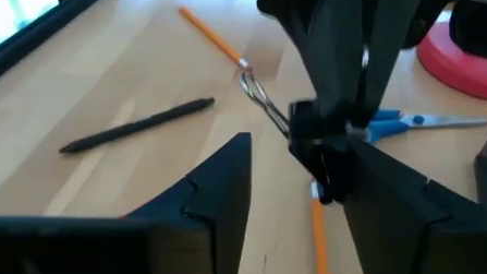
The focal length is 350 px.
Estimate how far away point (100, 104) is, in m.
0.35
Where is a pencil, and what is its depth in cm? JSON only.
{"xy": [185, 12], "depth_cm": 50.6}
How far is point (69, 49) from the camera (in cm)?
42.5
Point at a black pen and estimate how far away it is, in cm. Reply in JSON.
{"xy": [197, 105], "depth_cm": 35.3}
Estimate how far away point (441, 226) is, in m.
0.06
